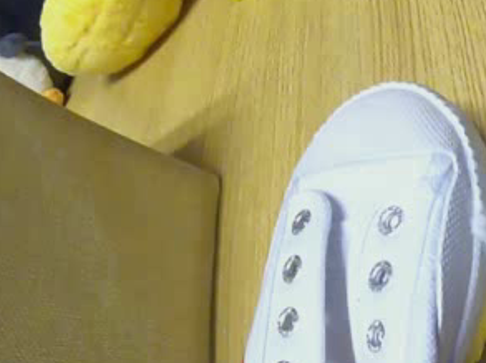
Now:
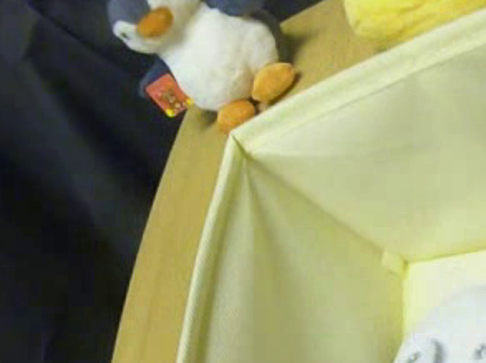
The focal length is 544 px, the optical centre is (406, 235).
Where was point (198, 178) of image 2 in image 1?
hidden
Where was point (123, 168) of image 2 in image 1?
hidden
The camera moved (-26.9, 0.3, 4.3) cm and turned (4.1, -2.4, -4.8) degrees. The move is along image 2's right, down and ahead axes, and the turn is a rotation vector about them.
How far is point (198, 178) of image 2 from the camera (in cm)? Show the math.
Same point in image 1: hidden, so can't triangulate
Estimated depth ≈ 56.5 cm
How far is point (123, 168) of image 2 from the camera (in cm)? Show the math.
Same point in image 1: hidden, so can't triangulate
Estimated depth ≈ 86.7 cm
